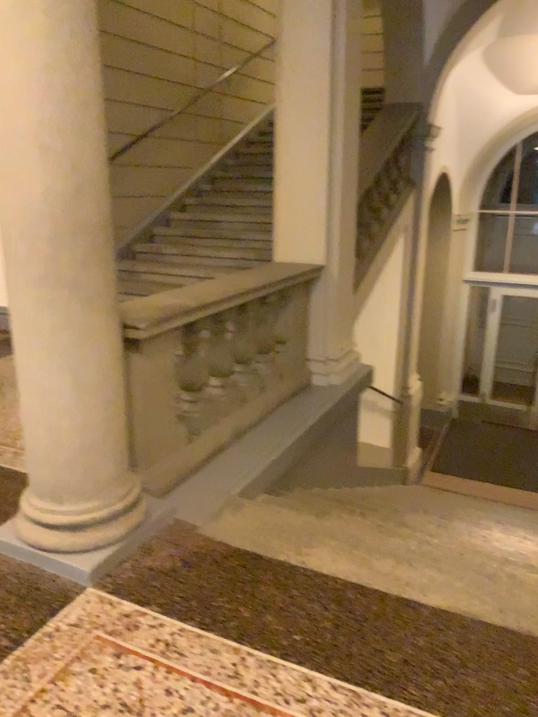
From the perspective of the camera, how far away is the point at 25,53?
190 cm

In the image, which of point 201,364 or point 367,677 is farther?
point 201,364

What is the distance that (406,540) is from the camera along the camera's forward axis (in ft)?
8.76

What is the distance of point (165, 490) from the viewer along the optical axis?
2873 millimetres

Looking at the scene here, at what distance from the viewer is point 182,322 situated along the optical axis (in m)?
2.92

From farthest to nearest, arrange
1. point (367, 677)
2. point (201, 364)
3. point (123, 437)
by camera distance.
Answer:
1. point (201, 364)
2. point (123, 437)
3. point (367, 677)

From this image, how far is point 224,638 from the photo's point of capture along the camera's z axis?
1951 millimetres

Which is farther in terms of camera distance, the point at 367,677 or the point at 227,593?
the point at 227,593

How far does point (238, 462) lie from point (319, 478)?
138 centimetres

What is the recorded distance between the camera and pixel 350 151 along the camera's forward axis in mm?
4145

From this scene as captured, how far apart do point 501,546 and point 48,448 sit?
6.83ft

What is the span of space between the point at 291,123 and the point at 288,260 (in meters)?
0.93

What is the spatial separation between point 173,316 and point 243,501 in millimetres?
934

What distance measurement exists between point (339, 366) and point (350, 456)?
29.8 inches

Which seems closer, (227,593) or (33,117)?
(33,117)

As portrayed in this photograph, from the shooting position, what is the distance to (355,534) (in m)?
2.56

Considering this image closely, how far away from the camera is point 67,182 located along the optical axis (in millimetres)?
2023

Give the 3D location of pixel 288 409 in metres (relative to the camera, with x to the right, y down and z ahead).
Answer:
(0.14, 0.39, 3.97)

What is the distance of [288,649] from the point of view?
6.26 ft

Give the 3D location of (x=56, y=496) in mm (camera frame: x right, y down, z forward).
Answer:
(-817, 560, 2318)

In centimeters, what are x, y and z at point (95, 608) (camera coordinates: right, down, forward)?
(-60, 89, 209)

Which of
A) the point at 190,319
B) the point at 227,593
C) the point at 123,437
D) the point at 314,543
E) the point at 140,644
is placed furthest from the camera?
the point at 190,319

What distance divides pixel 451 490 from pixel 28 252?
381 cm
